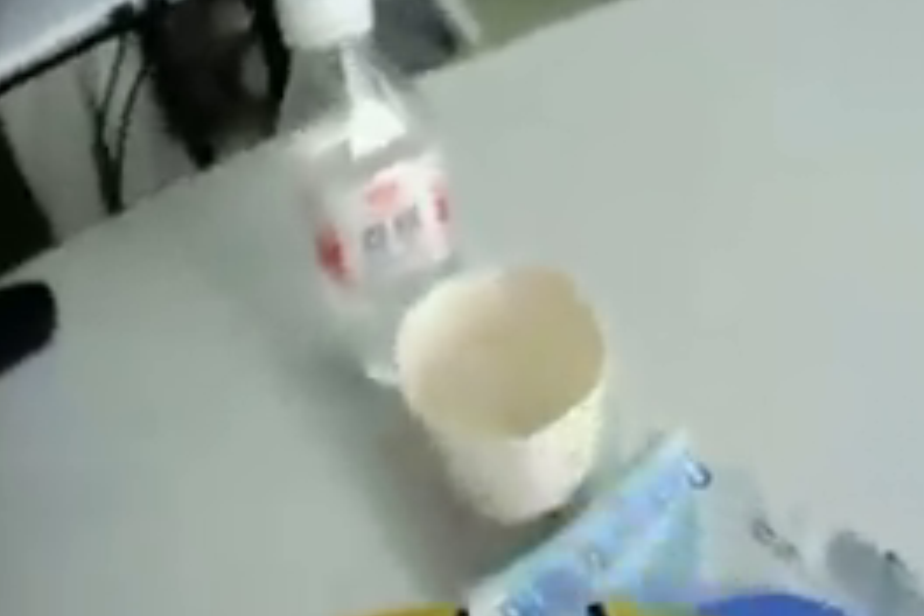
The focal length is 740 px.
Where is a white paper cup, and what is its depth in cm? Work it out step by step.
Position in the image: (505, 355)
Edge pixels: (460, 278), (569, 497)
Apparent size = √((569 − 460)² + (497 − 278)²) = 245 px
Actual size ≈ 8.3 cm
Distance = focal length × actual size / apparent size = 740 × 8.3 / 245 = 25.1 cm
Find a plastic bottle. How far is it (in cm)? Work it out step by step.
Position in the image: (355, 134)
Edge pixels: (301, 186), (437, 153)
Apparent size = √((437 − 301)² + (186 − 153)²) = 140 px
Actual size ≈ 5.0 cm
Distance = focal length × actual size / apparent size = 740 × 5.0 / 140 = 26.4 cm
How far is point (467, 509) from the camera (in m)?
0.269
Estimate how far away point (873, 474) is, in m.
0.253
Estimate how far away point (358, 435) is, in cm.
30.4
